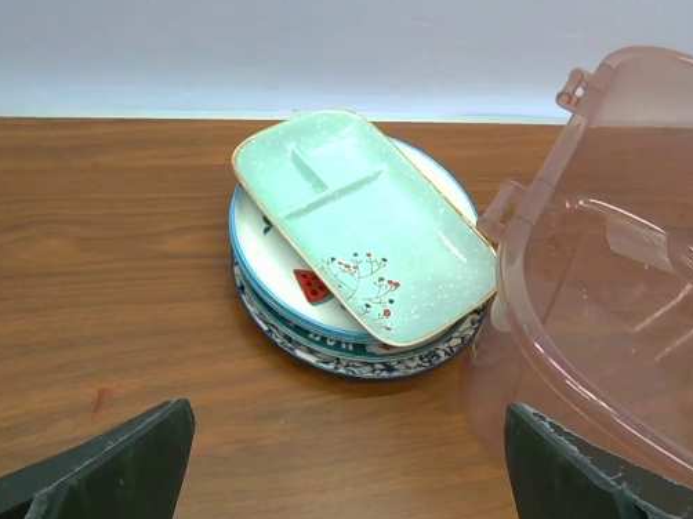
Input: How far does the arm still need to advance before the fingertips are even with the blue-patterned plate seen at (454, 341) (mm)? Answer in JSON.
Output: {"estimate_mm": 190}
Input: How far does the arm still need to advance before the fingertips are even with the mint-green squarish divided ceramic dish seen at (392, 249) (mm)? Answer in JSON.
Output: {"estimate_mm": 248}
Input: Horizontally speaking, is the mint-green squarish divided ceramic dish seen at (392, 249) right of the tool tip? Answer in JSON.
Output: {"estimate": true}
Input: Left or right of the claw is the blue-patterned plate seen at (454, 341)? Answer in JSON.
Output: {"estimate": "right"}
